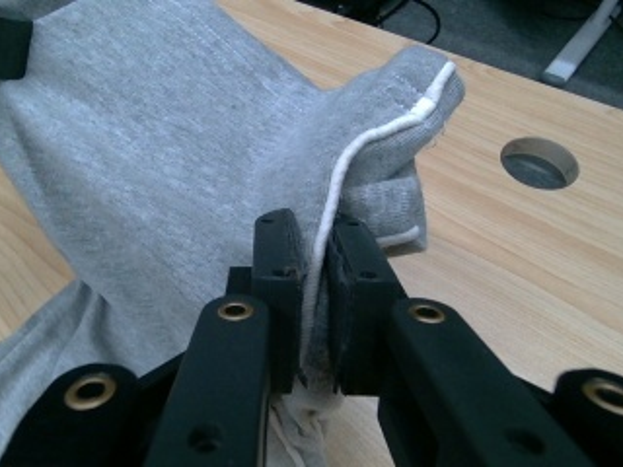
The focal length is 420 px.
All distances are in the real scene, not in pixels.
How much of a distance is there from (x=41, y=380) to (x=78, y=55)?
0.550 ft

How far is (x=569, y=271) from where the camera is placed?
0.26 metres

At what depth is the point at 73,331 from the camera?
22.9 cm

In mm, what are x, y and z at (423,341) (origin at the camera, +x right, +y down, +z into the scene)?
(17, 16, 66)

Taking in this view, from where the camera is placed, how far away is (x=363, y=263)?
0.08m

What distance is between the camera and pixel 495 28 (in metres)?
1.53

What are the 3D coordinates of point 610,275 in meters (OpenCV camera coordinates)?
(0.171, 0.024, 0.260)

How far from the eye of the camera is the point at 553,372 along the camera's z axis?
0.23 metres

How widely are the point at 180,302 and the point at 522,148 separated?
0.30 metres

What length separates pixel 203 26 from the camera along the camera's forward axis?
0.502ft

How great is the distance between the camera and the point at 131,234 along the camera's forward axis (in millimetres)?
119

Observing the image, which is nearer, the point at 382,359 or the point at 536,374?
the point at 382,359

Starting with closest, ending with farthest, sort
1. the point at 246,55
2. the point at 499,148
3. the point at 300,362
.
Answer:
the point at 300,362
the point at 246,55
the point at 499,148

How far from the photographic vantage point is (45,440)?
0.155ft

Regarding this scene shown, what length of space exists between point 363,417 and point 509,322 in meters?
0.10

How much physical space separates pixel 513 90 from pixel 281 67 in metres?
0.27

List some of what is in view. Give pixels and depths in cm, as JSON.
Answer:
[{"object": "seam carrying white piping", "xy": [347, 156], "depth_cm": 9.4}]

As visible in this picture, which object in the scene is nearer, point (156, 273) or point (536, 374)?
point (156, 273)
